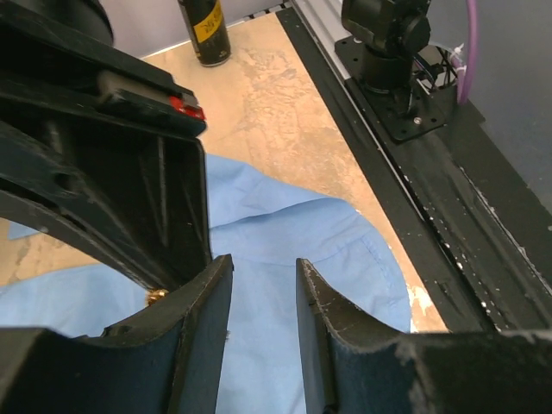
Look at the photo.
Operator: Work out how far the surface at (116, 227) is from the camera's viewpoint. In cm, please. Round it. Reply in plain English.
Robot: I'd estimate 12 centimetres.
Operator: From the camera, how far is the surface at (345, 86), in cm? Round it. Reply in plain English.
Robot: Roughly 47 centimetres.
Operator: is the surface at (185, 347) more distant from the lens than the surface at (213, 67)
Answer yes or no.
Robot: no
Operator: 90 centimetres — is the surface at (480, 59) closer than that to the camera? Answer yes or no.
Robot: yes
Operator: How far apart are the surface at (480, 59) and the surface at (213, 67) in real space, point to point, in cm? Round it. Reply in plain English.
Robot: About 39 centimetres.
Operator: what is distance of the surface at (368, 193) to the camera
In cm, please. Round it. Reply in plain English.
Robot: Roughly 40 centimetres.
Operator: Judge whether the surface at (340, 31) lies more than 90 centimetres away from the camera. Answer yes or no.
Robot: no
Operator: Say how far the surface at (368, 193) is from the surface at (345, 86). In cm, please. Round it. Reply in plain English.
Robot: Somewhere around 17 centimetres.
